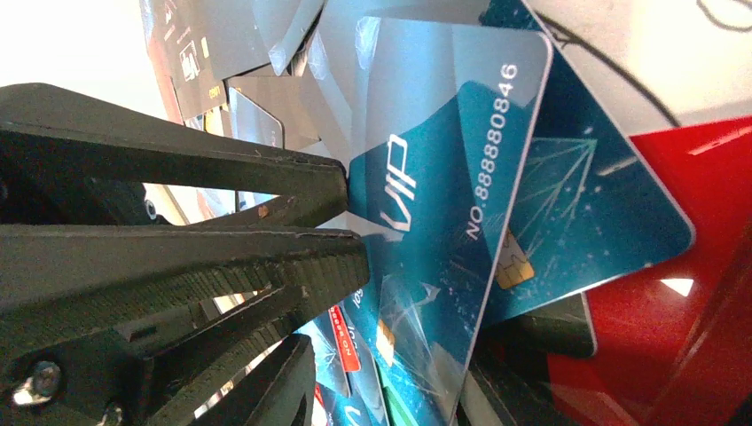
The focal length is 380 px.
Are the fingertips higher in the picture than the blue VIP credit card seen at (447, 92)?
No.

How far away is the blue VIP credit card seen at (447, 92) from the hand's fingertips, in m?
The gap between the jaw tips and the blue VIP credit card seen at (447, 92) is about 0.06m.

